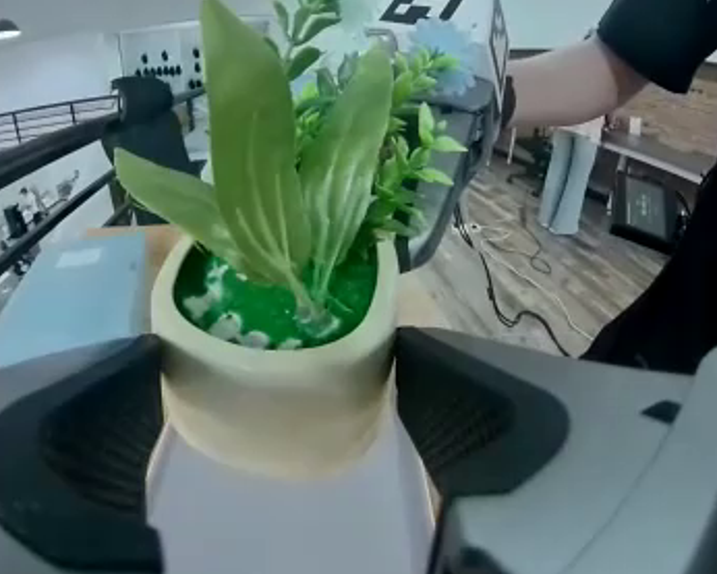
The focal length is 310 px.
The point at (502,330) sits 1.64 m from the camera.
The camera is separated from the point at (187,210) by 0.08 m.
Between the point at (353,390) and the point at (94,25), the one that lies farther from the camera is the point at (94,25).
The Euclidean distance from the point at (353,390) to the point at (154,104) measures 1.25 m.
